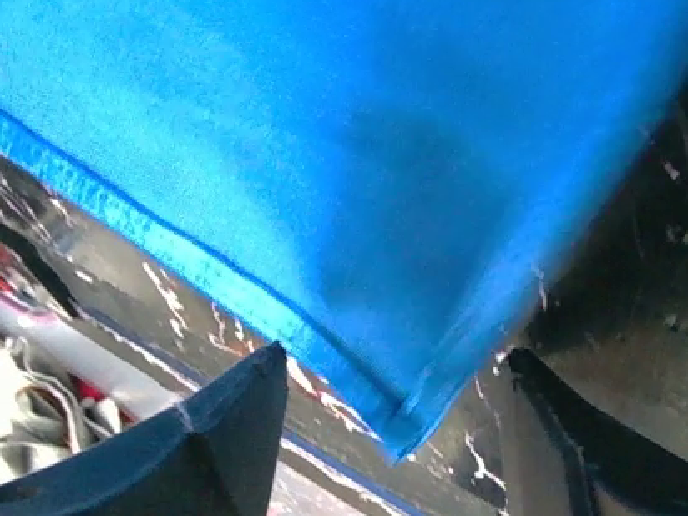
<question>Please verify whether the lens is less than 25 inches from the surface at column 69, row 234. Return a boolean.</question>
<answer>True</answer>
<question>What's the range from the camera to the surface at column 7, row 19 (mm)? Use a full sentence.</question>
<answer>Along the camera's viewing axis, the surface at column 7, row 19 is 160 millimeters out.</answer>
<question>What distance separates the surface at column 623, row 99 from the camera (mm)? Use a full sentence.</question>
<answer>Along the camera's viewing axis, the surface at column 623, row 99 is 83 millimeters out.</answer>
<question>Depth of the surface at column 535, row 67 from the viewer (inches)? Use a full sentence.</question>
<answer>The surface at column 535, row 67 sits 3.5 inches from the camera.</answer>
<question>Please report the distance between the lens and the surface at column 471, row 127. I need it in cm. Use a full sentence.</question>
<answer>The surface at column 471, row 127 is at a depth of 10.1 centimeters.</answer>
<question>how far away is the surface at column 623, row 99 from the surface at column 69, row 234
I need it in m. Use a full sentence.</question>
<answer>The distance separating the surface at column 69, row 234 and the surface at column 623, row 99 is roughly 0.269 meters.</answer>
